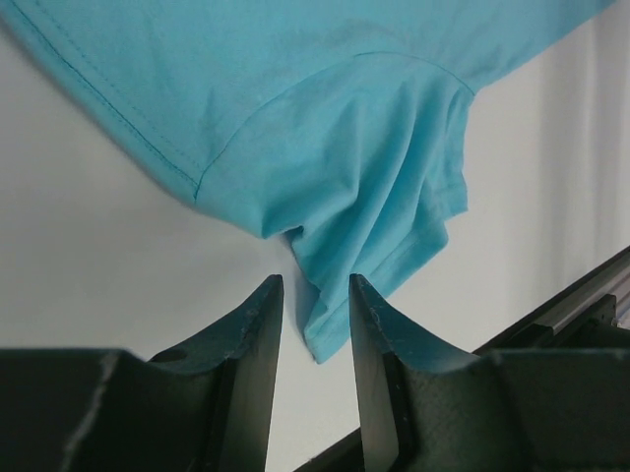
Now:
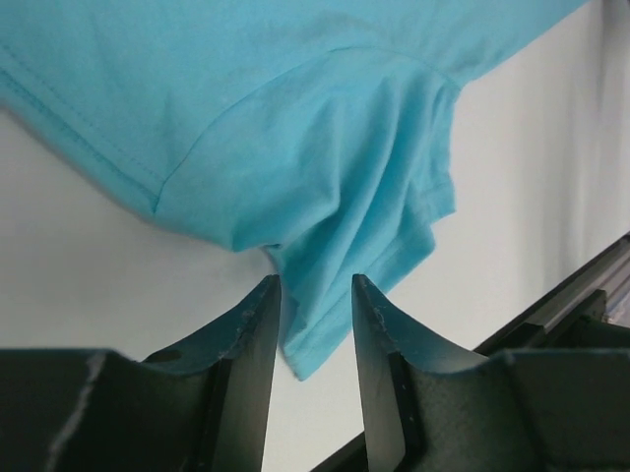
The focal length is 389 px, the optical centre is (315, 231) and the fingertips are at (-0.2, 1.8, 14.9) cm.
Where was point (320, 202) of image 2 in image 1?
[342, 193]
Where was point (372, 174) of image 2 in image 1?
[389, 171]
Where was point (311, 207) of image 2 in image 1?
[334, 198]
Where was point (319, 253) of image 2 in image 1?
[340, 242]
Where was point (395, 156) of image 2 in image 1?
[411, 155]
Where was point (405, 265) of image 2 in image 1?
[419, 259]
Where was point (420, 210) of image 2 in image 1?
[434, 208]
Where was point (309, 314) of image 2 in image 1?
[330, 300]
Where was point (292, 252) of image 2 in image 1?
[315, 240]
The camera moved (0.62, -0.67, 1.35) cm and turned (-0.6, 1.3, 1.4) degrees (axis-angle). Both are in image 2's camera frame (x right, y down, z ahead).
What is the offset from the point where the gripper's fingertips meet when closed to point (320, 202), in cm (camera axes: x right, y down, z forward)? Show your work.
Match in image 1: (342, 193)
Lens distortion: small, but there's too little parallax to triangulate reliably
Depth ≈ 17.4 cm
Right of the camera = (x - centre x) × depth / focal length = (320 - 315) × 17.4 / 389 = 0.2 cm
Down from the camera = (y - centre y) × depth / focal length = (202 - 231) × 17.4 / 389 = -1.3 cm
From the fingertips = (right, down, depth) - fingertips = (0.2, -1.3, 17.4) - (-0.2, 1.8, 14.9) = (0.4, -3.1, 2.5) cm
Between the fingers? no
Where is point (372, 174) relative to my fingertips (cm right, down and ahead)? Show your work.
Match in image 1: (389, 171)
Lens distortion: small
Corrected for the turn = (389, 171) rotated by (0.6, -1.3, -1.4) degrees = (378, 165)
Shift in y = 165 - 174 = -9 px, too small to triangulate
Depth ≈ 19.2 cm
Right of the camera = (x - centre x) × depth / focal length = (372 - 315) × 19.2 / 389 = 2.8 cm
Down from the camera = (y - centre y) × depth / focal length = (174 - 231) × 19.2 / 389 = -2.8 cm
From the fingertips = (right, down, depth) - fingertips = (2.8, -2.8, 19.2) - (-0.2, 1.8, 14.9) = (3.0, -4.6, 4.3) cm
Between the fingers? no
